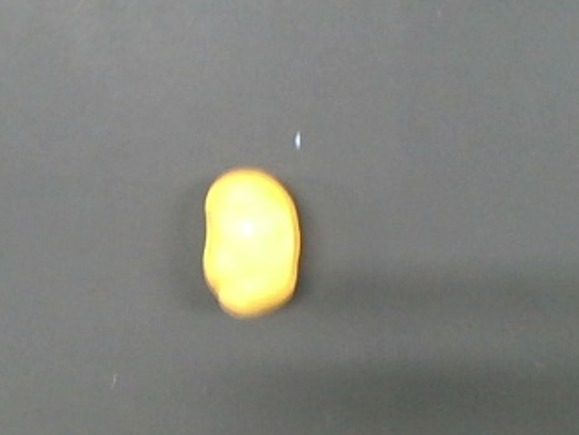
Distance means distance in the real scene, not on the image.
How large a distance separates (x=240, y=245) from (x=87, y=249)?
124 mm

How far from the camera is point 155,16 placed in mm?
465

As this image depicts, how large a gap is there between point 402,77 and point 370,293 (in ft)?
0.496

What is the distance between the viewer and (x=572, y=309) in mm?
499

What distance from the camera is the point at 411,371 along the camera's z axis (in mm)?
502

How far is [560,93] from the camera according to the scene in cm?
47.9

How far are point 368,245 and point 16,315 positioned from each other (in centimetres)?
26.0

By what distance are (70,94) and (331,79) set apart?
17.9 centimetres

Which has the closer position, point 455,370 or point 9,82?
point 9,82

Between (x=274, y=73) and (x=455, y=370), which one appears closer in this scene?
(x=274, y=73)

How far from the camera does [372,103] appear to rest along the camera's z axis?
1.565 feet

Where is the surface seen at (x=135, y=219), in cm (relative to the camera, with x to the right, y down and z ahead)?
(-10.9, 0.2, 48.2)

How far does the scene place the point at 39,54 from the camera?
1.527 ft

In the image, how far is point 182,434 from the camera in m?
0.504

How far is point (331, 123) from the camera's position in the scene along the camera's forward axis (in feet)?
1.568

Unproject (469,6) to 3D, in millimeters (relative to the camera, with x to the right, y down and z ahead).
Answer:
(118, -139, 470)

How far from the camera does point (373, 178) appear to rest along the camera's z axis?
1.587ft

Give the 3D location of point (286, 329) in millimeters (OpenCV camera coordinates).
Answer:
(-2, 81, 496)

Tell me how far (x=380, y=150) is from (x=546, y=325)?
6.84 inches

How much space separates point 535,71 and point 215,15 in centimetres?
21.7
